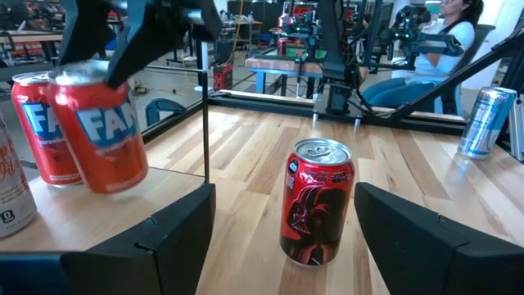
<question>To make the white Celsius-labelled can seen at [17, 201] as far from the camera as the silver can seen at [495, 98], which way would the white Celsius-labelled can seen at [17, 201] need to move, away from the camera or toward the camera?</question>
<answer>away from the camera</answer>
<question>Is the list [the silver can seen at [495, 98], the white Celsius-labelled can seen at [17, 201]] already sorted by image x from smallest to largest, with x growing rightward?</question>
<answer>no</answer>
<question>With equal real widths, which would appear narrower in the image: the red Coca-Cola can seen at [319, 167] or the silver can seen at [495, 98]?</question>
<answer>the silver can</answer>
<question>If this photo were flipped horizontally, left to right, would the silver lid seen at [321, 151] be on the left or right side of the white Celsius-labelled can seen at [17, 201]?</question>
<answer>left</answer>
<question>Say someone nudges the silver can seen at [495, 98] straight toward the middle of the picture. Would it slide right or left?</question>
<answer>left</answer>
